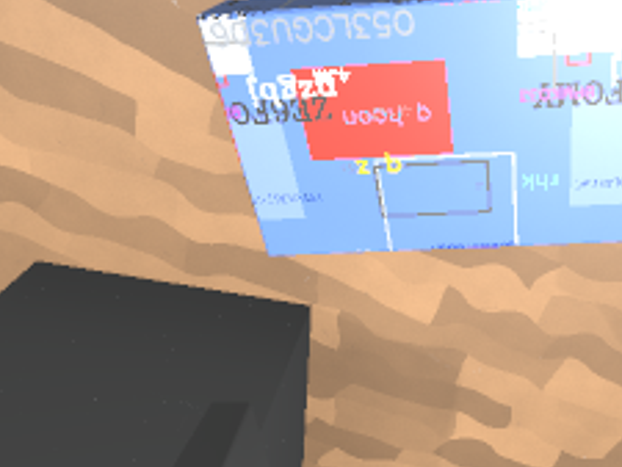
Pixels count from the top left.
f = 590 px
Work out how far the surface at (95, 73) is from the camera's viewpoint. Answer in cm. 19.2 cm
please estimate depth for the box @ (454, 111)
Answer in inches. 5.7 in
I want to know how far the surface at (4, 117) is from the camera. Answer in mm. 209 mm
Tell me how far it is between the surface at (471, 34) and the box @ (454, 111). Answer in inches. 0.8 in
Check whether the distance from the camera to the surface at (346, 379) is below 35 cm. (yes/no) Yes
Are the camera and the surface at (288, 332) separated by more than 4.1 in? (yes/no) Yes
